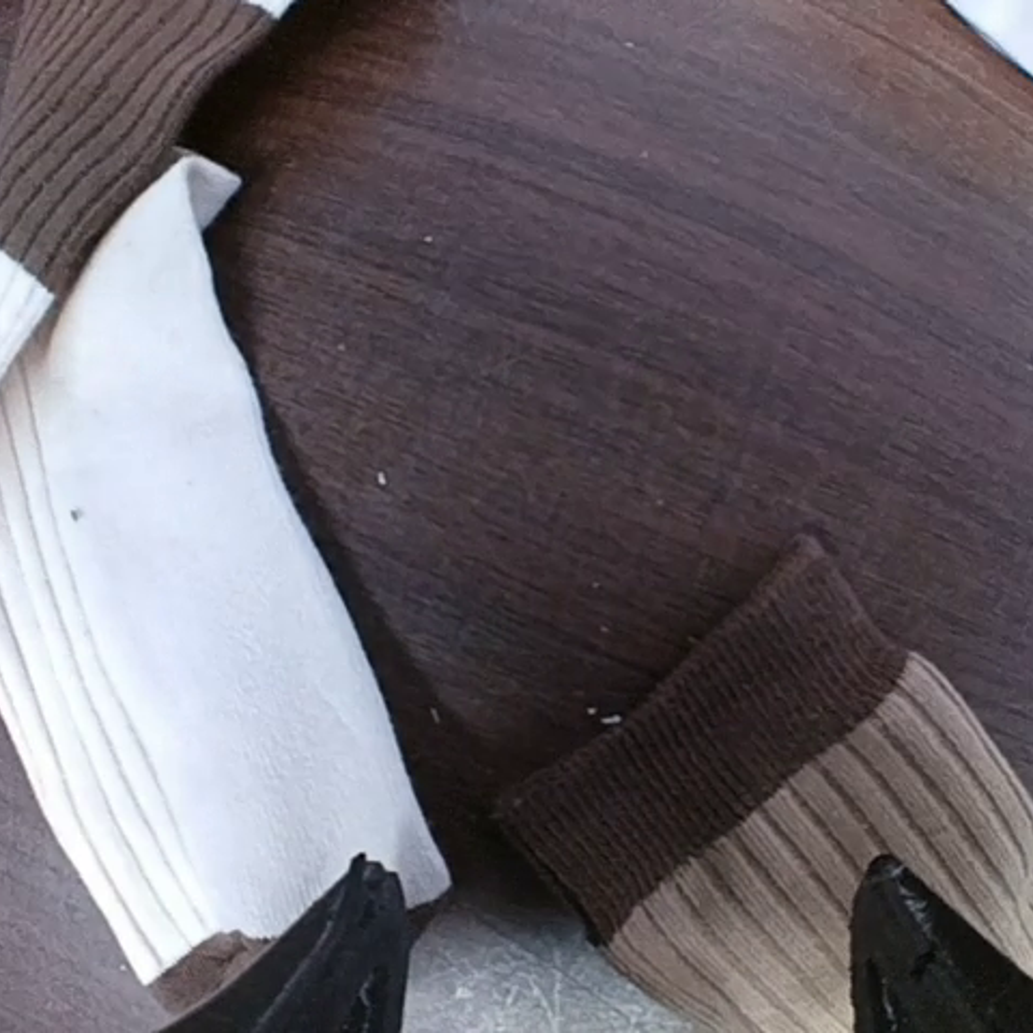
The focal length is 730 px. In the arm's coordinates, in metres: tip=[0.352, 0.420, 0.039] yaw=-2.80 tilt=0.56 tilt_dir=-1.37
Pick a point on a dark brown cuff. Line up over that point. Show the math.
Dark brown cuff: at (799, 666)
Going straight down, the gripper lands at: (615, 853)
Error right in the image ~ 0.032 m
Error up in the image ~ 0.031 m
Image right, in the arm's axes = (cos(yaw), sin(yaw)) = (cos(-2.80), sin(-2.80)) = (-0.942, -0.335)
Image up, in the arm's axes = (-sin(yaw), cos(yaw)) = (0.335, -0.942)
Move = error right * image right + error up * image up = 0.032 * (-0.942, -0.335) + 0.031 * (0.335, -0.942) = (-0.020, -0.040) m
New position = tip + move = (0.352, 0.420) + (-0.020, -0.040) = (0.332, 0.380) m
Length of the move = sqrt((-0.020)**2 + (-0.040)**2) = 0.045 m
Lined up before moving (within 0.02 m)? 0.045 >= 0.02, so no
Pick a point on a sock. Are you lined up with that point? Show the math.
Sock: at (713, 833)
Going straight down, the gripper lands at: (615, 853)
Error right in the image ~ 0.017 m
Error up in the image ~ 0.003 m
Image right, in the arm's axes = (cos(yaw), sin(yaw)) = (cos(-2.80), sin(-2.80)) = (-0.942, -0.335)
Image up, in the arm's axes = (-sin(yaw), cos(yaw)) = (0.335, -0.942)
Move = error right * image right + error up * image up = 0.017 * (-0.942, -0.335) + 0.003 * (0.335, -0.942) = (-0.015, -0.009) m
New position = tip + move = (0.352, 0.420) + (-0.015, -0.009) = (0.337, 0.411) m
Length of the move = sqrt((-0.015)**2 + (-0.009)**2) = 0.017 m
Lined up (within 0.02 m)? 0.017 < 0.02, so yes
